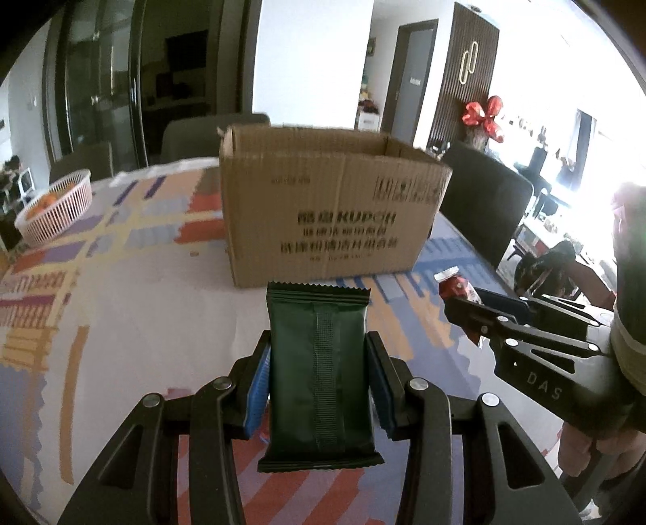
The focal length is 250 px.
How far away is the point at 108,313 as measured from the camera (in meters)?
0.21

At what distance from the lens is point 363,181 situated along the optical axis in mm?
207

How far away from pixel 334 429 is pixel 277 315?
0.06 m

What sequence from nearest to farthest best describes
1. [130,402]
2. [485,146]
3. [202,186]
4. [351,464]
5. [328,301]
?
[351,464] < [328,301] < [130,402] < [202,186] < [485,146]

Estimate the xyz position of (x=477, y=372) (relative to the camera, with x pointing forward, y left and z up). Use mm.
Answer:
(218, -173, -108)

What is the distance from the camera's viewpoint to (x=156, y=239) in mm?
318

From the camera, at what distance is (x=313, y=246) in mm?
248

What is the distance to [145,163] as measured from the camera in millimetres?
1183

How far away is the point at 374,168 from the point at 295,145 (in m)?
0.15

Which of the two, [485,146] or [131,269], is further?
[485,146]

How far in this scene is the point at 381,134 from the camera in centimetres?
31.2

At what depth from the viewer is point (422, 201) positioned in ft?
0.78

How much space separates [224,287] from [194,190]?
29.1 cm

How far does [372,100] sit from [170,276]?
12.978 feet

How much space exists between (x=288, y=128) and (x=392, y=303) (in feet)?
0.84

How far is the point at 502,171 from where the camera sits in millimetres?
575

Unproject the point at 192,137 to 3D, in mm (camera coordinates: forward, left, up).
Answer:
(620, 404, 434)

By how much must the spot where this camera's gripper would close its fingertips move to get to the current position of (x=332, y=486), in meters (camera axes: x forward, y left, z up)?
(0.006, -0.010, -0.126)

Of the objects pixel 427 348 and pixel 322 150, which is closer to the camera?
pixel 427 348

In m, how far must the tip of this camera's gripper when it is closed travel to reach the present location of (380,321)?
0.14

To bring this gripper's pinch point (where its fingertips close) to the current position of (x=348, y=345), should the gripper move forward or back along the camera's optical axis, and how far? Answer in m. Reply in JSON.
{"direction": "back", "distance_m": 0.026}

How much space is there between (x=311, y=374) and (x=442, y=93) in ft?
8.96

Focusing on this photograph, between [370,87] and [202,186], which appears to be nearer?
[202,186]

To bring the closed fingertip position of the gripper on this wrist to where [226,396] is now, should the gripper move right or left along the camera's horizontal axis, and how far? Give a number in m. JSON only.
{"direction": "left", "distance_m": 0.030}

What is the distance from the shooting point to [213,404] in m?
0.06

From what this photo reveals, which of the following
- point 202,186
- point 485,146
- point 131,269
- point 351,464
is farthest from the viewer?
point 485,146

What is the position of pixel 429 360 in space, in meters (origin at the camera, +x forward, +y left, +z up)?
(0.228, -0.112, -0.088)
